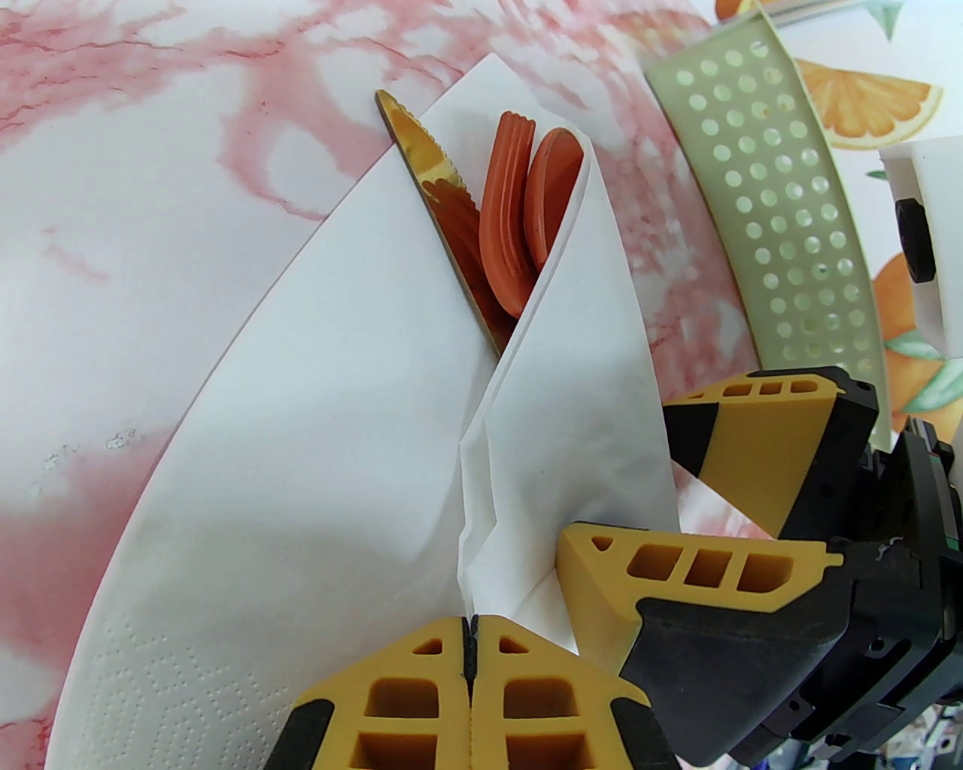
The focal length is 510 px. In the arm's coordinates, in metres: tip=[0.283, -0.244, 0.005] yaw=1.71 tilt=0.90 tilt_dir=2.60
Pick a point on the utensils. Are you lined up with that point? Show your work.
Utensils: pixel (519, 203)
Where the gripper would land if it went straight down: (429, 616)
Offset right in the image ~ 0.014 m
Offset up in the image ~ 0.090 m
Image right, in the arm's axes = (cos(yaw), sin(yaw)) = (cos(1.71), sin(1.71)) = (-0.139, 0.990)
Image up, in the arm's axes = (-sin(yaw), cos(yaw)) = (-0.990, -0.139)
Move = offset right * image right + offset up * image up = 0.014 * (-0.139, 0.990) + 0.090 * (-0.990, -0.139) = (-0.091, 0.001) m
Target = tip + move = (0.283, -0.244) + (-0.091, 0.001) = (0.192, -0.243) m
Length of the move = sqrt((-0.091)**2 + 0.001**2) = 0.091 m
Lined up (within 0.02 m)? 0.091 >= 0.02, so no
